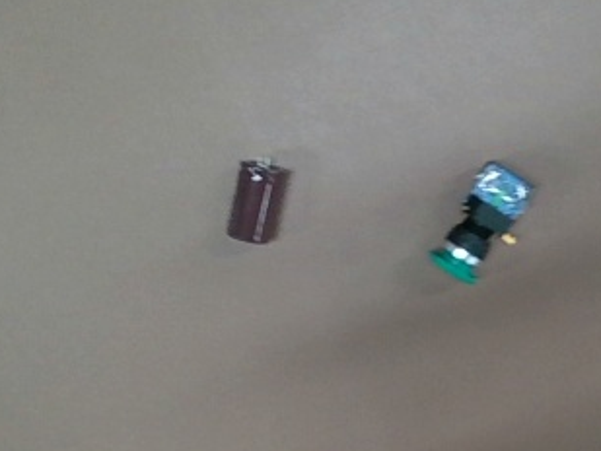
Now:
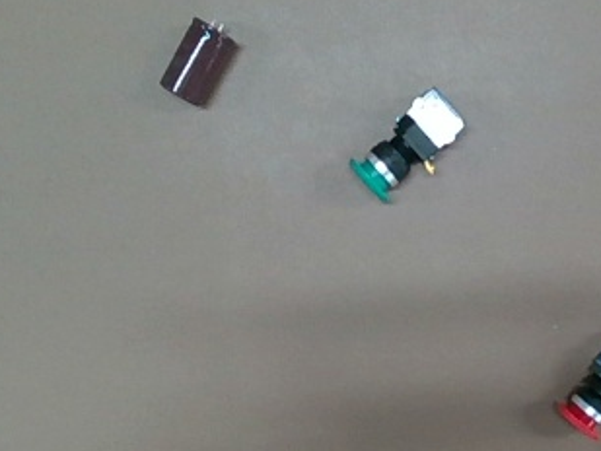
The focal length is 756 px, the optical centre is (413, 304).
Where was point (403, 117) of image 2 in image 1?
[469, 198]
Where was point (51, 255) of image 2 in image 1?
[172, 414]
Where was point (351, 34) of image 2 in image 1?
[393, 128]
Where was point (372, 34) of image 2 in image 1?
[414, 121]
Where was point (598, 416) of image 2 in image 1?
out of view
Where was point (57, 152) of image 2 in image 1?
[149, 319]
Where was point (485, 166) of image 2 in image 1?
[561, 217]
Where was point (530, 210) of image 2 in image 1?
out of view
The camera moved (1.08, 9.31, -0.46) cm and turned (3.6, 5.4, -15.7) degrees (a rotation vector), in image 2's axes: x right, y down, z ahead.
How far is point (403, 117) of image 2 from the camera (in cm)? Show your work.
Match in image 1: (469, 198)
Lens distortion: small
Corrected for the turn = (469, 198) rotated by (-3.6, -5.4, 15.7) degrees = (418, 255)
Shift in y = 255 - 117 = 138 px
Pixels from centre = 255 - 304 = -49 px
Depth = (focal length * move down - pixels from centre * move ahead) / shift = (756 * 9.31 - (-49) * (-0.46)) / 138 = (7038.36 - 22.54) / 138 = 7015.82 / 138 = 50.8 cm
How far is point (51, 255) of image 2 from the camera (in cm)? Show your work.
Match in image 1: (172, 414)
Lens distortion: small
Corrected for the turn = (172, 414) rotated by (-3.6, -5.4, 15.7) degrees = (60, 385)
Shift in y = 385 - 255 = 130 px
Pixels from centre = 385 - 304 = 81 px
Depth = (focal length * move down - pixels from centre * move ahead) / shift = (756 * 9.31 - 81 * (-0.46)) / 130 = (7038.36 - (-37.26)) / 130 = 7075.62 / 130 = 54.4 cm
